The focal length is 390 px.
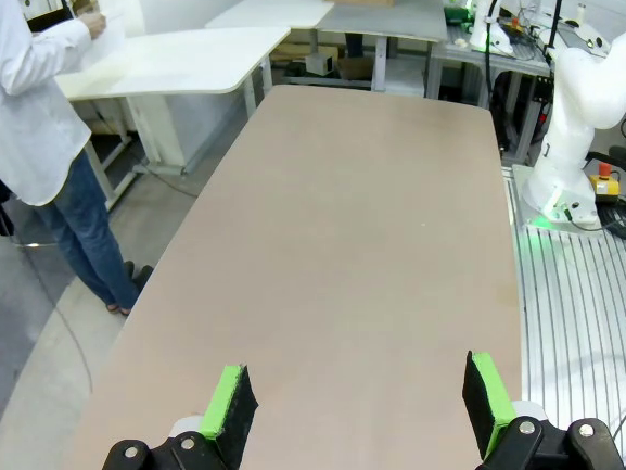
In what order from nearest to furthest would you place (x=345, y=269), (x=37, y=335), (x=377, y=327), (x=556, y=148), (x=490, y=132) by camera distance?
(x=377, y=327) → (x=345, y=269) → (x=556, y=148) → (x=490, y=132) → (x=37, y=335)

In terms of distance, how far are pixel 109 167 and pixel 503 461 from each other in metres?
2.929

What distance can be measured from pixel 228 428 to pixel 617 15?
3.906 m

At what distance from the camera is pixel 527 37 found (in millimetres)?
1906

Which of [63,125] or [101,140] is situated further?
[101,140]

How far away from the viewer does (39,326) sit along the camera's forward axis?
158.1 centimetres

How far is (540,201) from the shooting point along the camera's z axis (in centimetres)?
85.7

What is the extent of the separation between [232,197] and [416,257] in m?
0.367

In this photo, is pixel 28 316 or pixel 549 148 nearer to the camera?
pixel 549 148

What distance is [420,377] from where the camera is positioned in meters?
0.490

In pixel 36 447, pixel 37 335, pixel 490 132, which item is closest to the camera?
pixel 490 132

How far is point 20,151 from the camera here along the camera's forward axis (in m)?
0.788

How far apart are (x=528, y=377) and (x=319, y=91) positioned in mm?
866

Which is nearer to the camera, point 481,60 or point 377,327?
point 377,327

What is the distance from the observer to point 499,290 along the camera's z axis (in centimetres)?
57.6

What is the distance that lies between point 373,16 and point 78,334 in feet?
7.141

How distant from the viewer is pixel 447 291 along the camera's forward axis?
0.582 m

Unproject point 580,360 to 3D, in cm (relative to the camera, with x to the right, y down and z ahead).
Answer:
(51.8, 23.8, 60.9)

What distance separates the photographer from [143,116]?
7.129 feet

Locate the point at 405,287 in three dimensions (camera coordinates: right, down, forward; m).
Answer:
(0.142, 0.080, 0.592)

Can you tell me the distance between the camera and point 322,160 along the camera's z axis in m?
0.821

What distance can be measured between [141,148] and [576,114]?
2686 millimetres

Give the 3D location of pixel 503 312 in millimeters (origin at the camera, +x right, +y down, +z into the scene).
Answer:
(294, 116, 549)
